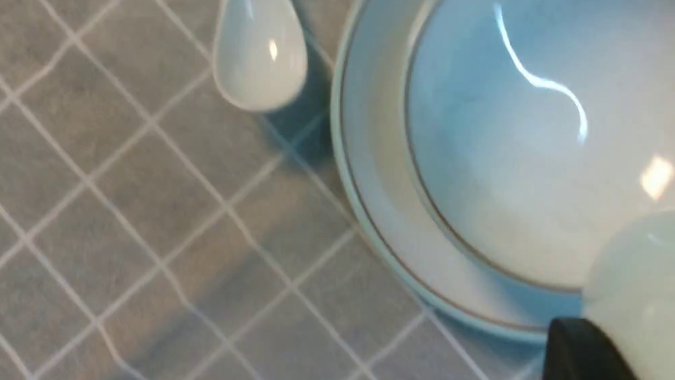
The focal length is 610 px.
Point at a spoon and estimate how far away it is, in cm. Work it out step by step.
Location: (259, 46)
Opposite edges: (217, 31), (302, 31)
Size in the image = 302 - 217 = 85 px
Real size: about 3.7 cm
Depth = focal length * real size / size in the image = 610 * 3.7 / 85 = 26.6 cm
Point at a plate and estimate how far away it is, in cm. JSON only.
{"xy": [584, 117], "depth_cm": 26.4}
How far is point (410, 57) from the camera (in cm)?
25.9
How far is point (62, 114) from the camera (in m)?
0.274
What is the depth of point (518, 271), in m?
0.256
